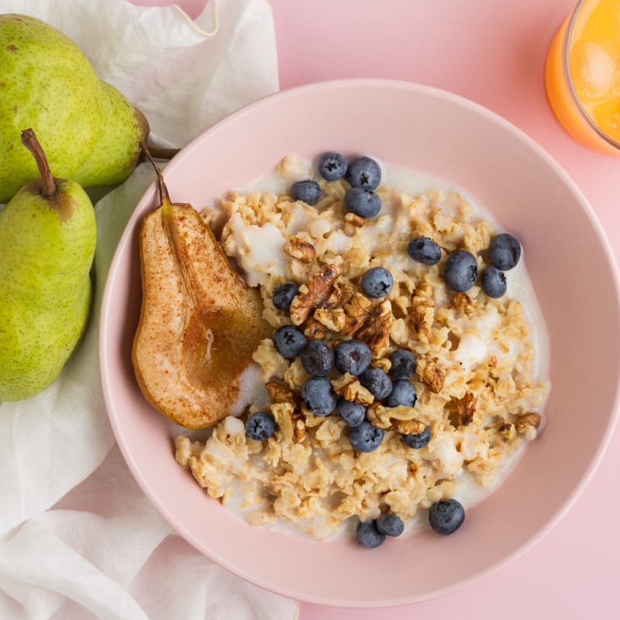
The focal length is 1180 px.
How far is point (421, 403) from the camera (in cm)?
49.9
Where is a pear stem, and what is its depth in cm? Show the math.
Location: (39, 162)
Opposite edges: (27, 129), (53, 195)
Size in pixels = √((53 − 27)² + (195 − 129)²) = 71 px
Physical size ≈ 2.6 cm
Depth = focal length × physical size ÷ size in pixels = 1180 × 2.6 ÷ 71 = 43.2 cm
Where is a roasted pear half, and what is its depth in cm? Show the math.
Location: (192, 318)
Opposite edges: (143, 146), (204, 427)
Size in pixels = √((204 − 143)² + (427 − 146)²) = 288 px
Physical size ≈ 12.1 cm
Depth = focal length × physical size ÷ size in pixels = 1180 × 12.1 ÷ 288 = 49.6 cm
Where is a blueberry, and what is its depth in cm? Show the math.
Location: (461, 270)
Opposite edges: (459, 291), (463, 249)
Size in pixels = √((463 − 459)² + (291 − 249)²) = 42 px
Physical size ≈ 1.8 cm
Depth = focal length × physical size ÷ size in pixels = 1180 × 1.8 ÷ 42 = 50.6 cm
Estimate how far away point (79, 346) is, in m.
0.520
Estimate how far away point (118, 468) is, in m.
0.544
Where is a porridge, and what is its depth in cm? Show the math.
Location: (373, 354)
Opposite edges: (360, 543), (391, 168)
Size in pixels = √((391 − 360)² + (543 − 168)²) = 376 px
Physical size ≈ 16.1 cm
Depth = focal length × physical size ÷ size in pixels = 1180 × 16.1 ÷ 376 = 50.5 cm
